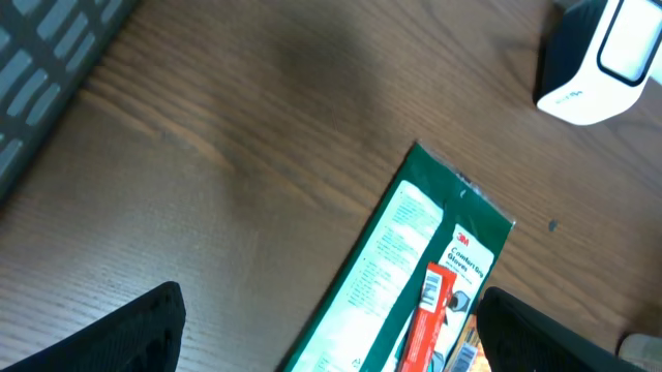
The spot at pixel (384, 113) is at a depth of 319 mm.
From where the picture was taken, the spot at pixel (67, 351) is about 59 mm away.
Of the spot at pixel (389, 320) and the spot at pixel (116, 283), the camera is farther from the spot at pixel (389, 320).
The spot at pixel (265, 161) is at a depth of 276 mm.
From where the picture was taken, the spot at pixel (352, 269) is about 280 mm away.
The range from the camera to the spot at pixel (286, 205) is 279 mm.
